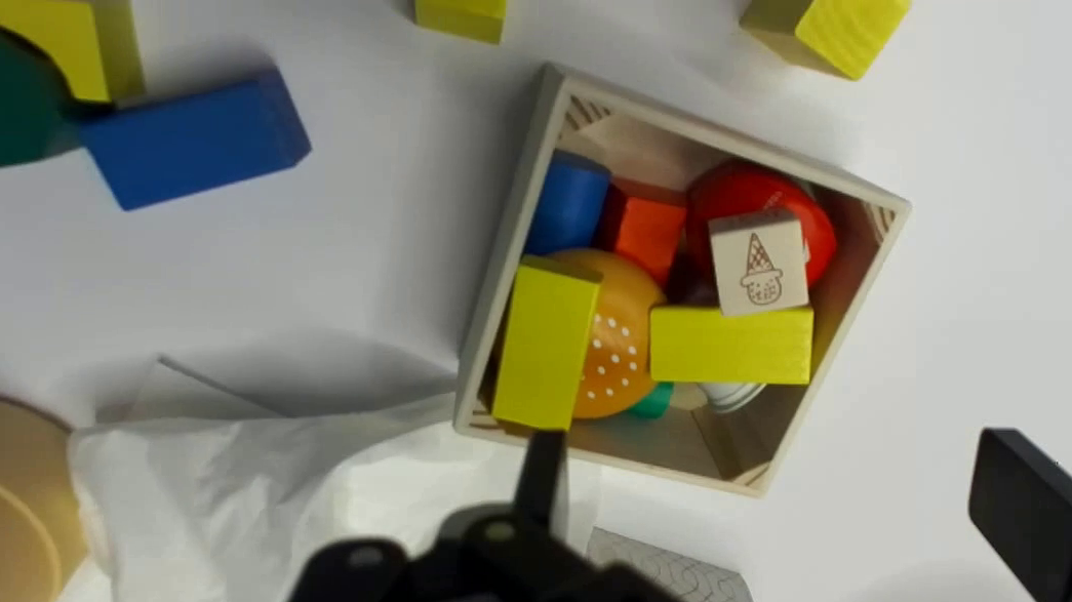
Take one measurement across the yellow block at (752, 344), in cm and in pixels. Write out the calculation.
True size ≈ 6.1 cm
Opposite edges: (651, 343), (811, 346)
Size in pixels = √((811 − 651)² + (346 − 343)²) = 160 px
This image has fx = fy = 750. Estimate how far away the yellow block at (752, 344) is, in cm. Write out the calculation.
Depth = focal length × true size / size in pixels = 750 × 6.1 / 160 = 28.6 cm
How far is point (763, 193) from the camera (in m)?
0.284
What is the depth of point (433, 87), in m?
0.284
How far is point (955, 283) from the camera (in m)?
0.364
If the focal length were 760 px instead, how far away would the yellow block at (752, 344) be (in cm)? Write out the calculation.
Depth = focal length × true size / size in pixels = 760 × 6.1 / 160 = 29.0 cm
